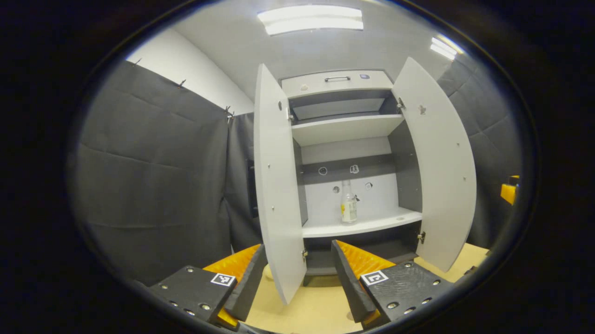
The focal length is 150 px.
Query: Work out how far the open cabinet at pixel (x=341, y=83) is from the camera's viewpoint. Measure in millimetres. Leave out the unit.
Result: 550
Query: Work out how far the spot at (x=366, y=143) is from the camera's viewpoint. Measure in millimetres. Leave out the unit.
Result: 773
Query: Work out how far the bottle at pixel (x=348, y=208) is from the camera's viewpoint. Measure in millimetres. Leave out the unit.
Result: 552
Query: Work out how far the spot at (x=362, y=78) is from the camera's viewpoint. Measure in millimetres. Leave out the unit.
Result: 531
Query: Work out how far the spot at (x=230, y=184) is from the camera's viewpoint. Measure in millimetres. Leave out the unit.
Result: 1074
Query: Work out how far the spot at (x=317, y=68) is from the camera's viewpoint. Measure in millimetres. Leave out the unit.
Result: 2167
